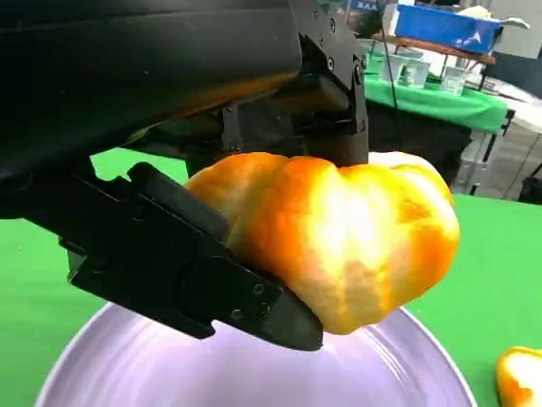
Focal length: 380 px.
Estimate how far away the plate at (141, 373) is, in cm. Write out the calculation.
Physical size: about 18.5 cm
Opposite edges: (62, 355), (448, 355)
Apparent size = 448 - 62 = 386 px
Depth = focal length * physical size / apparent size = 380 * 18.5 / 386 = 18.2 cm
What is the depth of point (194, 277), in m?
0.087
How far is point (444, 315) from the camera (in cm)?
27.2
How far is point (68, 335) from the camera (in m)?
0.202
